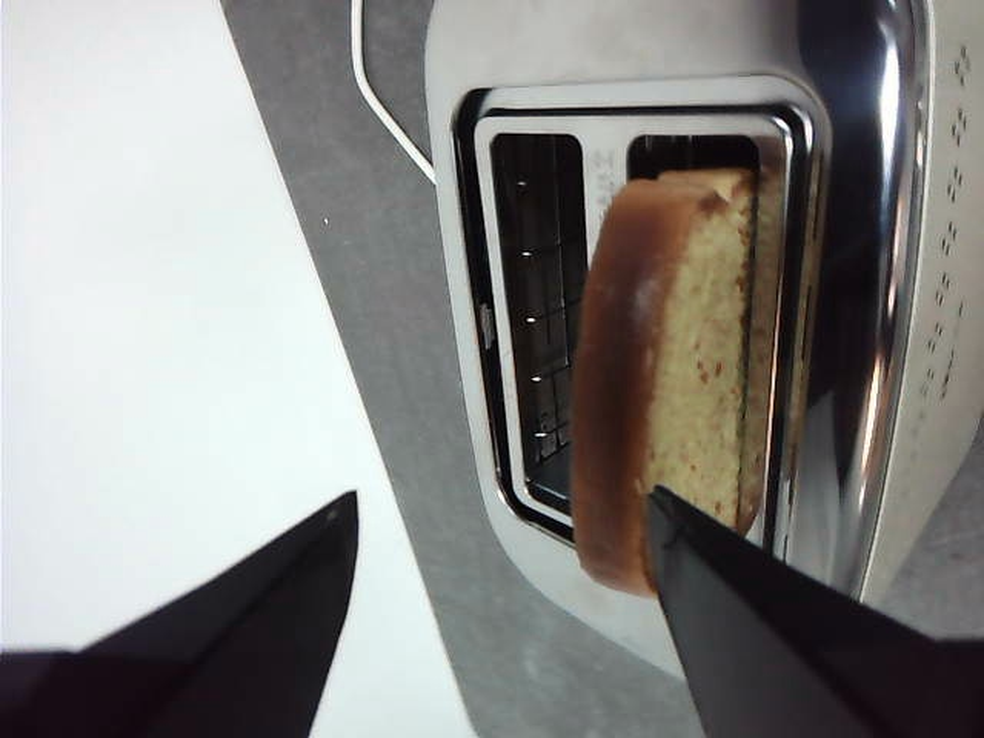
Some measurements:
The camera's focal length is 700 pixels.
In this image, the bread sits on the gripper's right.
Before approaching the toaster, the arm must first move 7cm to the right and 7cm up.
